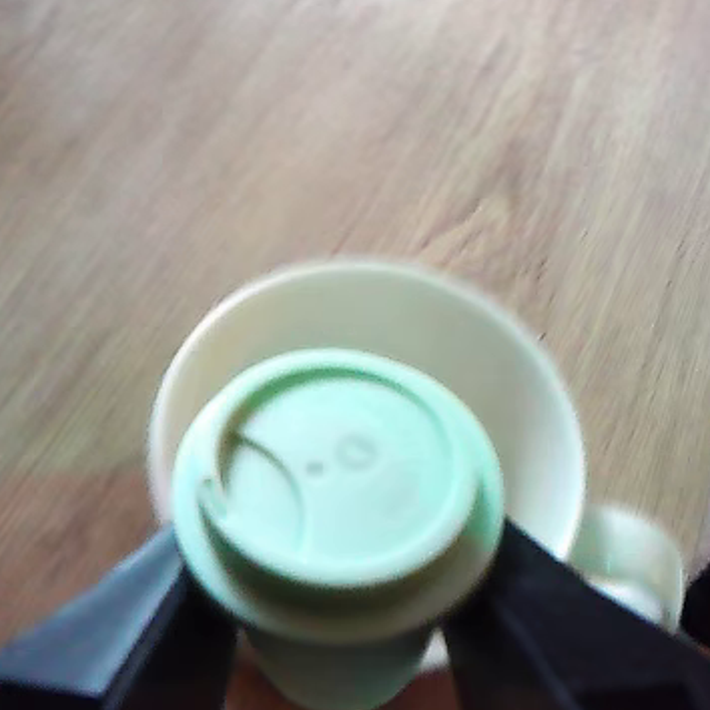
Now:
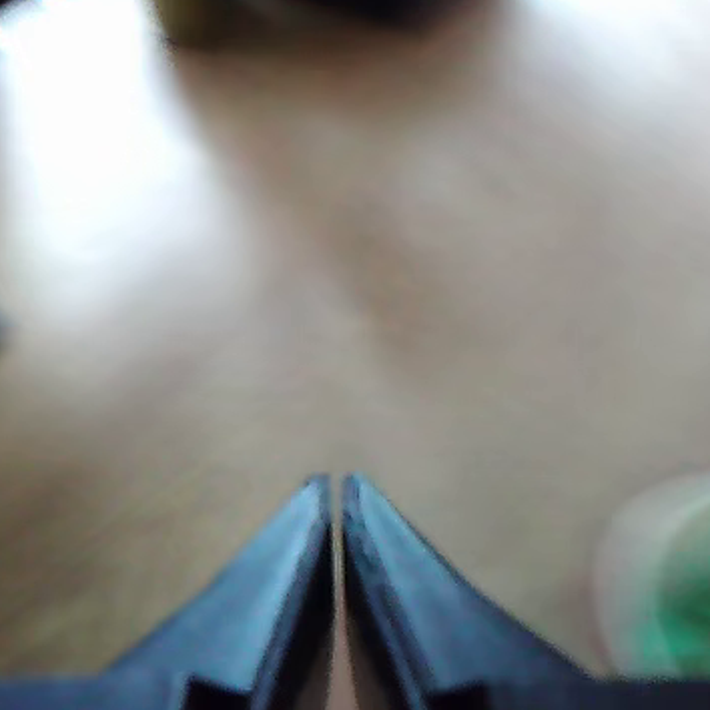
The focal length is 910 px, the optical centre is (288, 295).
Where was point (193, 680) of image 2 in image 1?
on the gripper
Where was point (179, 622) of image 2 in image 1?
on the gripper
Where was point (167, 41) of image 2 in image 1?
out of view
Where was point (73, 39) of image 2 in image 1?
out of view
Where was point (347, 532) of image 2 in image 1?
on the gripper
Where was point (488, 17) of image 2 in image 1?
out of view
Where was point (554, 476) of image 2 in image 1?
[138, 305]
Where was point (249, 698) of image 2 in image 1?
on the gripper
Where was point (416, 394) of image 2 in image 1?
out of view
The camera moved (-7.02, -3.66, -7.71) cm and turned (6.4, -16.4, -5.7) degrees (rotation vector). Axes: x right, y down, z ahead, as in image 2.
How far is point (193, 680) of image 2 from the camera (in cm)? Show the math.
Same point in image 1: it moves with the camera, so can't triangulate
Estimated depth ≈ 6.0 cm
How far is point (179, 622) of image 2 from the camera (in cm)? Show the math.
Same point in image 1: it moves with the camera, so can't triangulate
Estimated depth ≈ 9.0 cm
